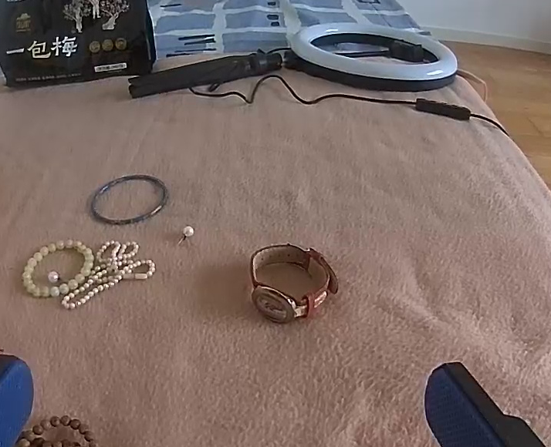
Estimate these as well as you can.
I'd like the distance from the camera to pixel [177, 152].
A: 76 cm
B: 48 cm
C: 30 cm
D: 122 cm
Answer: B: 48 cm
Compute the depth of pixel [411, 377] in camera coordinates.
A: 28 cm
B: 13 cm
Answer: A: 28 cm
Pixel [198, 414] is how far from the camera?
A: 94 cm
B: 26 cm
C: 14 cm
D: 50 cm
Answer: B: 26 cm
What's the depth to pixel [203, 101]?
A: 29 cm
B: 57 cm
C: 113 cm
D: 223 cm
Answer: B: 57 cm
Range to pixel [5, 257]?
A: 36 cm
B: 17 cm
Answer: A: 36 cm
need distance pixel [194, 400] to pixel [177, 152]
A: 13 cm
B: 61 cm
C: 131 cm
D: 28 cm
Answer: D: 28 cm
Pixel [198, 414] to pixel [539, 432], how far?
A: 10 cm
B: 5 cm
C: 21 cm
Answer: C: 21 cm
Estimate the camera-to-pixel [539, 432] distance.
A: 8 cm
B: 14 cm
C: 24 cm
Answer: C: 24 cm
